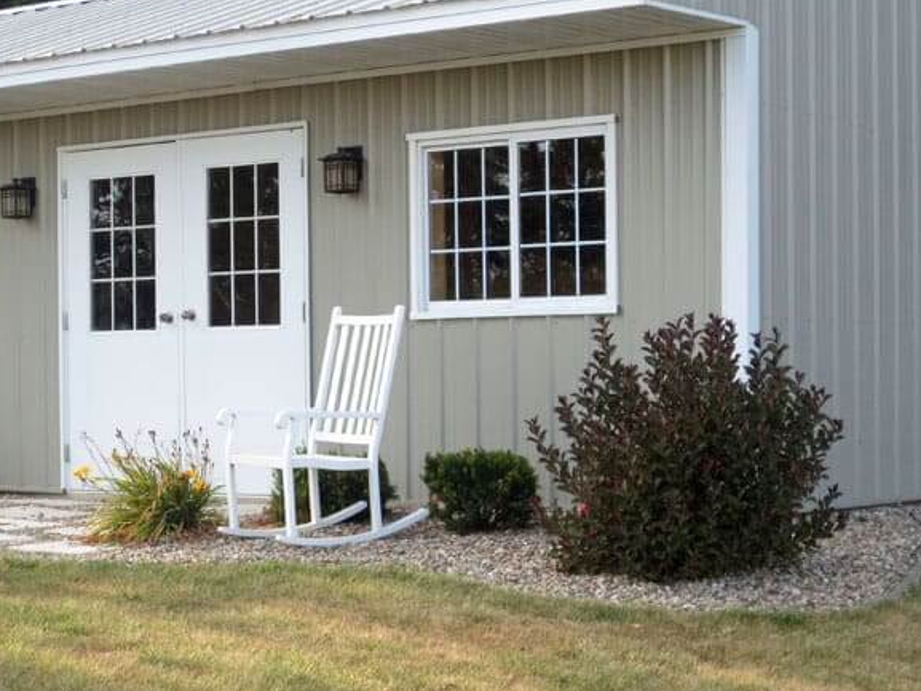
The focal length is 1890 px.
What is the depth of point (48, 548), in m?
7.672
